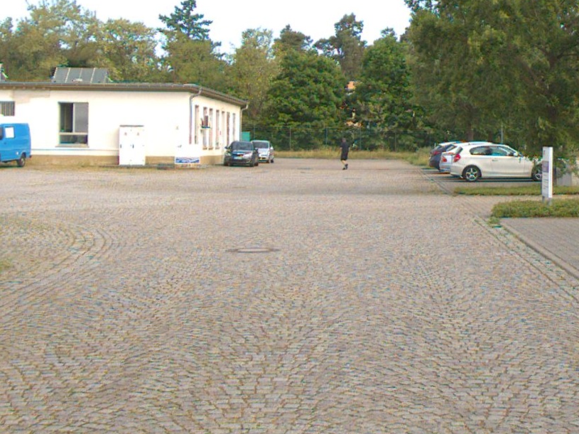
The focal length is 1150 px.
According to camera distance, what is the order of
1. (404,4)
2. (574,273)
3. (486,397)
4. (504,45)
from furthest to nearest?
(404,4), (504,45), (574,273), (486,397)

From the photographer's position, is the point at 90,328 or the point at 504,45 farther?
the point at 504,45

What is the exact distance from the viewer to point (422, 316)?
10.2 metres

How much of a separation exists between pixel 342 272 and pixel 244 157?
179ft

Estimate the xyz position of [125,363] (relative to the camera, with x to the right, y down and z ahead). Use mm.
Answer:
(-1140, 976, 8308)

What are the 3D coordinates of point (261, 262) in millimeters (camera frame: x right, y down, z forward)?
(-361, 557, 15051)

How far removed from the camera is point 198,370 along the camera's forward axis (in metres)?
7.97

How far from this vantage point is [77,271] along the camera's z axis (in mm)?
14549

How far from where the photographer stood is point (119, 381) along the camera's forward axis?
25.3ft

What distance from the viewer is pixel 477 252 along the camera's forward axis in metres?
16.1

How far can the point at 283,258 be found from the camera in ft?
51.0

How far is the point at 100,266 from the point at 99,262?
0.58 m

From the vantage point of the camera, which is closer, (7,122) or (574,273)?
(574,273)

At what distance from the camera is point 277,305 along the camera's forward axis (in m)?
10.9

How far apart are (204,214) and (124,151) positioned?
122 ft

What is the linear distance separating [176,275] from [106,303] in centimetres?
239

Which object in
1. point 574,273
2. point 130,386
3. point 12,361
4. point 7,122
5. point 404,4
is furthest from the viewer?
point 7,122

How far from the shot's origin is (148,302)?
11.3 metres

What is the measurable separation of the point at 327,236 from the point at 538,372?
11638 mm

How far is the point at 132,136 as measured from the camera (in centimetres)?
6203

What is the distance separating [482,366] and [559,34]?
2567cm

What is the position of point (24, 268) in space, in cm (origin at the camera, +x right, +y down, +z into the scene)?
(-329, 60, 1486)

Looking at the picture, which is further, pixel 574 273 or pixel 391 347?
pixel 574 273
